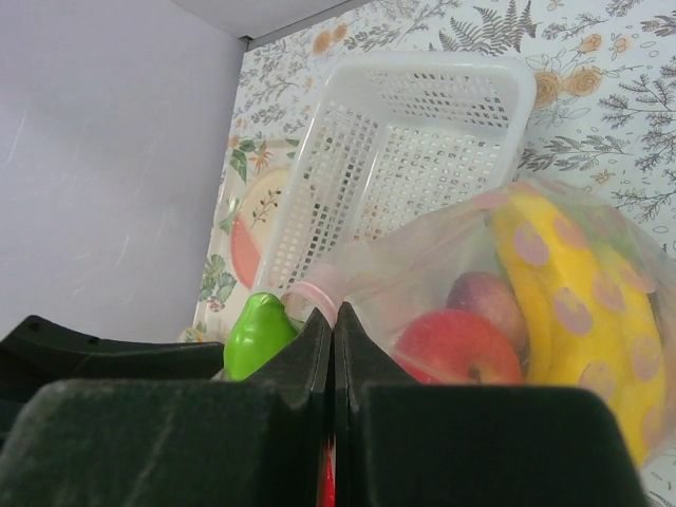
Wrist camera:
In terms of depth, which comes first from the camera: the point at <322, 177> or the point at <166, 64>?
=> the point at <322, 177>
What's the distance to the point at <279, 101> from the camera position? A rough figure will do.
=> 74 cm
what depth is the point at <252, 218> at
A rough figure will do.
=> 71 cm
